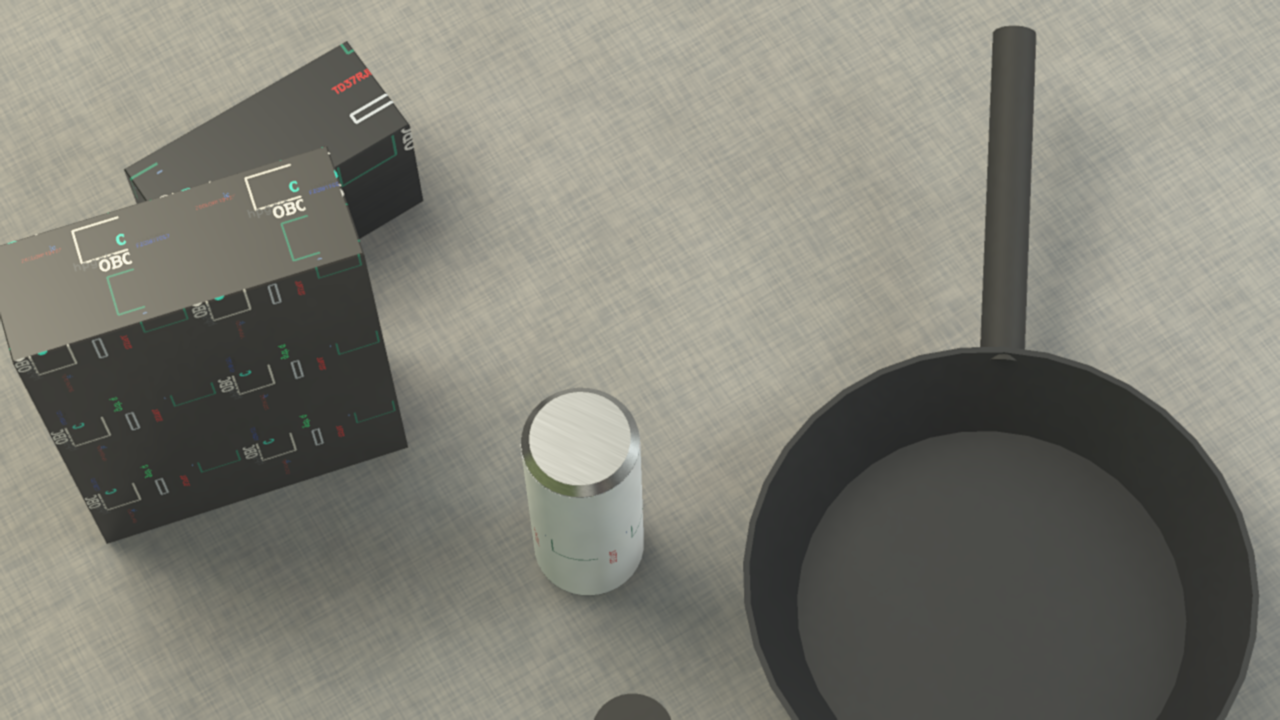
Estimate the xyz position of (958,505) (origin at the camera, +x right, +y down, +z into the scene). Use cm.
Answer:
(15.5, 7.1, 135.3)

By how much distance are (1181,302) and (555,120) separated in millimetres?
336

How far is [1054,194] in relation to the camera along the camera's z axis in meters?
1.429

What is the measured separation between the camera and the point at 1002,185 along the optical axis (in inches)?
53.72

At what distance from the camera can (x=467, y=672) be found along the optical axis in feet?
4.346

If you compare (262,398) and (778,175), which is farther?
(778,175)

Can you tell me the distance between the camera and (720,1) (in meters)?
1.481

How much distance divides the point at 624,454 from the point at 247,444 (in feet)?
0.646

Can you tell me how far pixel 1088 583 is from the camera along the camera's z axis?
1.335 m

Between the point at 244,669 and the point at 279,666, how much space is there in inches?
0.66

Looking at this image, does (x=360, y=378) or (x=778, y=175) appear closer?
(x=360, y=378)

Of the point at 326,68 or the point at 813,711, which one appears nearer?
the point at 813,711

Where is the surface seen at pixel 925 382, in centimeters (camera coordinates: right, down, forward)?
(13.9, 1.1, 134.9)

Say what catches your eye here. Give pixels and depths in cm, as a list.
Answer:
- pan (999,522): 134.9 cm
- box (203,344): 120.6 cm

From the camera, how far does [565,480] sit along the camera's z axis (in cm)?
122.1

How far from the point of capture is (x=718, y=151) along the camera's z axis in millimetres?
1443

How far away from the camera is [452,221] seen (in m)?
1.427

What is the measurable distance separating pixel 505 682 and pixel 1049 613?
0.861ft
